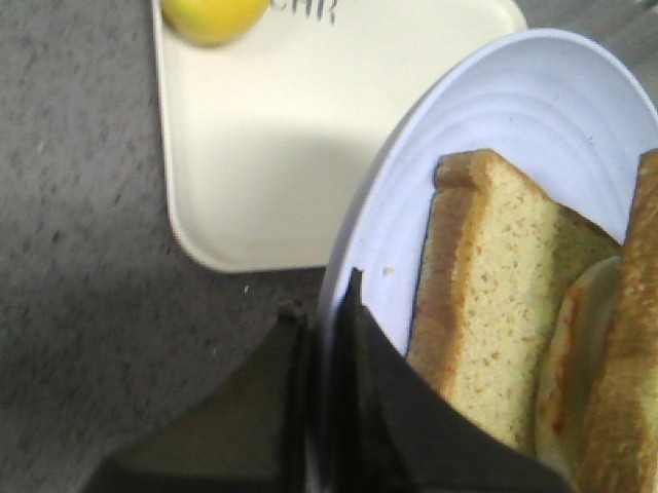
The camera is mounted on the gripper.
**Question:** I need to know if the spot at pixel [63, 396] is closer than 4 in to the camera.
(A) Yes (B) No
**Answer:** (B) No

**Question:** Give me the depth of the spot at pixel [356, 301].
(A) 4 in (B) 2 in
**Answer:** (A) 4 in

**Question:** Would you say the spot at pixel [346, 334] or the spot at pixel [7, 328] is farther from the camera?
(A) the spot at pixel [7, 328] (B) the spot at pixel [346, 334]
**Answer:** (A) the spot at pixel [7, 328]

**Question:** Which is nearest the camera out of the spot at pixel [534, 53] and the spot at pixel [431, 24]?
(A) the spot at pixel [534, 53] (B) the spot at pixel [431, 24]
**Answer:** (A) the spot at pixel [534, 53]

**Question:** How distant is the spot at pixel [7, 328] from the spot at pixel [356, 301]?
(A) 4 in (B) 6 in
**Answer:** (B) 6 in

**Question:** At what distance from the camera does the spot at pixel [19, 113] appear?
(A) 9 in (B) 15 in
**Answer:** (A) 9 in

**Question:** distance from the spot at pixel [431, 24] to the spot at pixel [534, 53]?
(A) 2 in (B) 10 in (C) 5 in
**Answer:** (B) 10 in

